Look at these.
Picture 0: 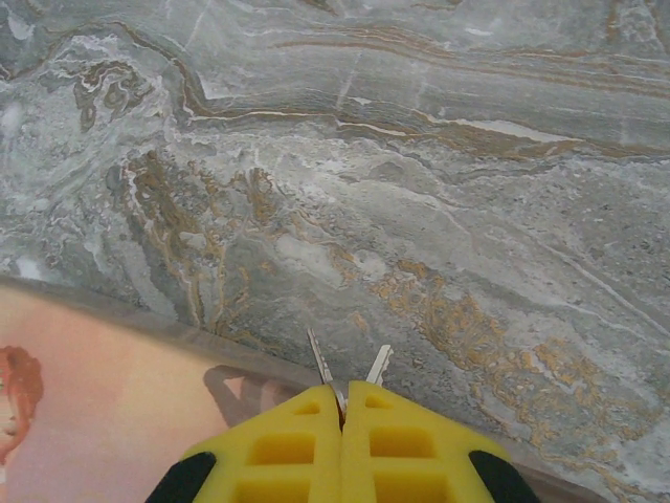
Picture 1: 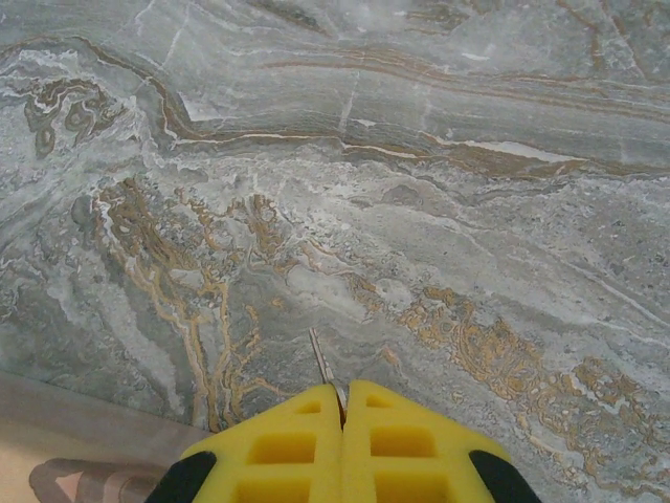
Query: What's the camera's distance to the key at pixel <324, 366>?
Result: Approx. 171 millimetres
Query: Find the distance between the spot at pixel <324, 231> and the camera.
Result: Approx. 191 millimetres
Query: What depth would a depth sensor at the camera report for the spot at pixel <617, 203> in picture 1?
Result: Approx. 188 millimetres
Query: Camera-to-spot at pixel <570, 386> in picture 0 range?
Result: Approx. 167 millimetres
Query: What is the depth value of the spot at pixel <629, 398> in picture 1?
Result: Approx. 164 millimetres
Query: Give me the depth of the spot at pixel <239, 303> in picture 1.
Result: Approx. 182 millimetres
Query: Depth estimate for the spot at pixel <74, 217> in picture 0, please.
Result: Approx. 231 millimetres
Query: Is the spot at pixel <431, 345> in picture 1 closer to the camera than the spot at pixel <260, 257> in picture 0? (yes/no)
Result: Yes
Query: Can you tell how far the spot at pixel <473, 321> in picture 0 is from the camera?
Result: Approx. 180 millimetres
